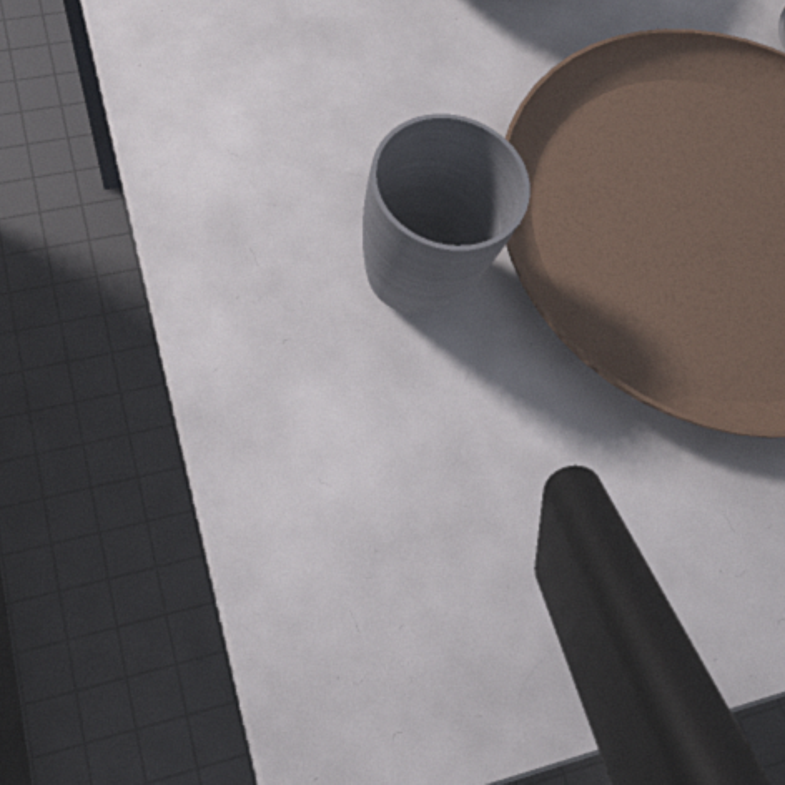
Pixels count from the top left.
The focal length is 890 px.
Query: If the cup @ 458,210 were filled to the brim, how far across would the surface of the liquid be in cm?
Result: 6.2
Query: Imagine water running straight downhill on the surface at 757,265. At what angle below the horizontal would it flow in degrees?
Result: 0
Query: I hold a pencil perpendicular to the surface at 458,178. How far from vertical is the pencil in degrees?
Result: 84
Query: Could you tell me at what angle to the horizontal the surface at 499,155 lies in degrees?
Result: 88
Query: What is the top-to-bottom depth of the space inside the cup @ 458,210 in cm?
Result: 7.6
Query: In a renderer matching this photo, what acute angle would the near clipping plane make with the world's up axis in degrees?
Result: 66
